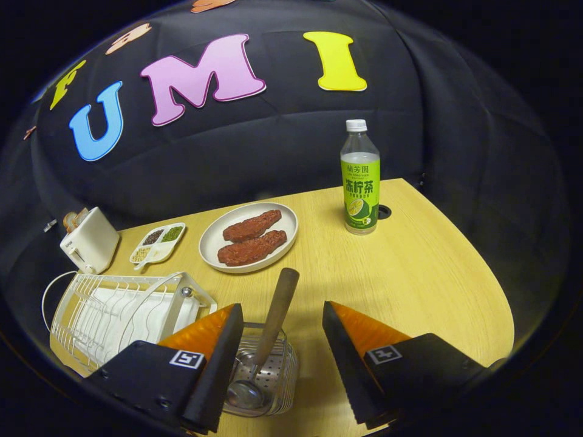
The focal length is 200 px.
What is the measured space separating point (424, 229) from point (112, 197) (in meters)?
0.959

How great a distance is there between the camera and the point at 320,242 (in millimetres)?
339

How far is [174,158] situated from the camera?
0.510m

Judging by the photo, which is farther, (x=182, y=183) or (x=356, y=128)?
(x=182, y=183)

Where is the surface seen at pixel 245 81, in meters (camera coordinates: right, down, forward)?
(-0.119, -0.441, 0.412)

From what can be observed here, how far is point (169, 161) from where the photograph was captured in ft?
1.676

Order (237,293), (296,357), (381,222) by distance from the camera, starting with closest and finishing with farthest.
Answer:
1. (296,357)
2. (237,293)
3. (381,222)

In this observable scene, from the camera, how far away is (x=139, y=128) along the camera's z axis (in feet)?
1.382

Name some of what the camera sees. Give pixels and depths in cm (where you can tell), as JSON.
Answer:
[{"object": "bottle", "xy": [359, 179], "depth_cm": 28.7}, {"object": "dish rack", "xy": [123, 312]}, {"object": "spoon", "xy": [271, 340], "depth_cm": 11.4}, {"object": "basket", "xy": [277, 376]}, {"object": "plate", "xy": [211, 240], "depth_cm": 40.4}]

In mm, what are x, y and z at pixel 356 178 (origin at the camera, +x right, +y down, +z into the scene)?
(100, -70, 288)

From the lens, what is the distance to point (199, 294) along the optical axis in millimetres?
248

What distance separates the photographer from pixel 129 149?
45.0 centimetres

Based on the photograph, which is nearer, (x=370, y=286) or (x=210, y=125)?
(x=370, y=286)

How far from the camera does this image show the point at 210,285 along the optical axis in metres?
0.303

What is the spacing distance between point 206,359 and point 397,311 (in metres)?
0.224

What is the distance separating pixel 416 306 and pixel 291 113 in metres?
0.579

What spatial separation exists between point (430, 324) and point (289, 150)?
0.571 m

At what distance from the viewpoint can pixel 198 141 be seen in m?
0.495
